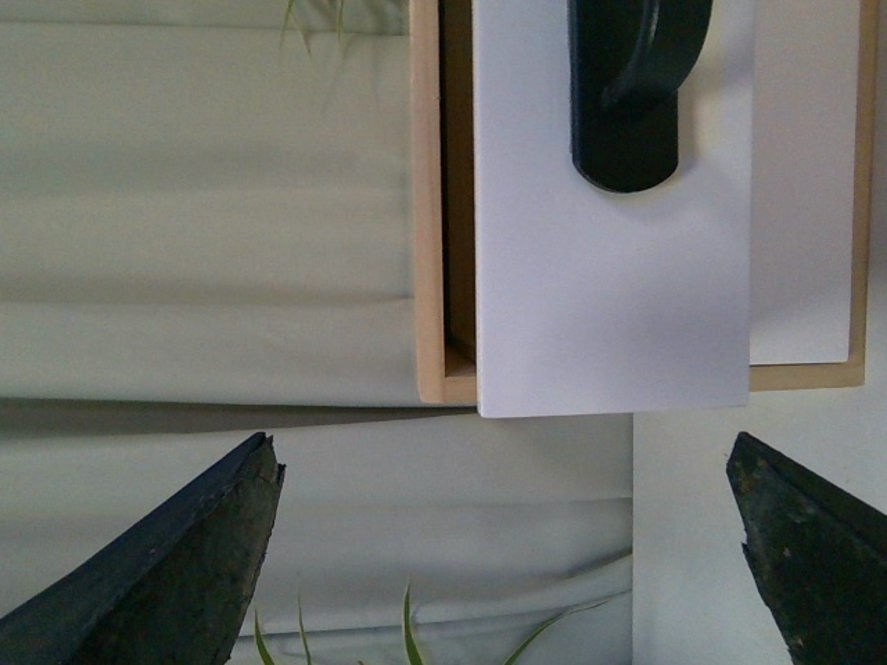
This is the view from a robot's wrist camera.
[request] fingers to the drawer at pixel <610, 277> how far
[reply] ~68 millimetres
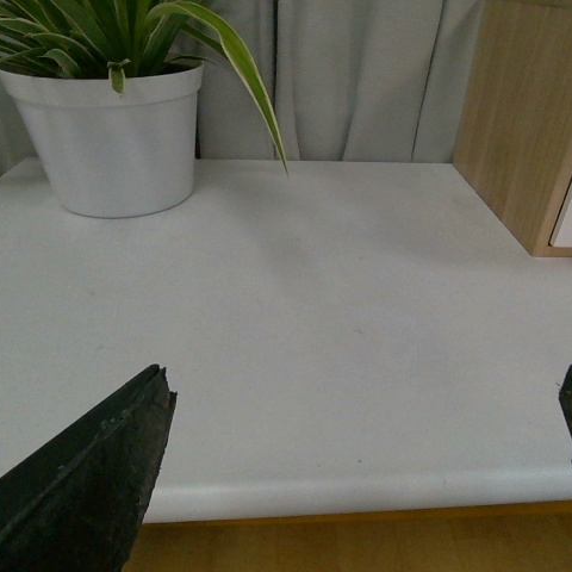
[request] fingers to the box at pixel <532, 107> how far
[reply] ~432 millimetres
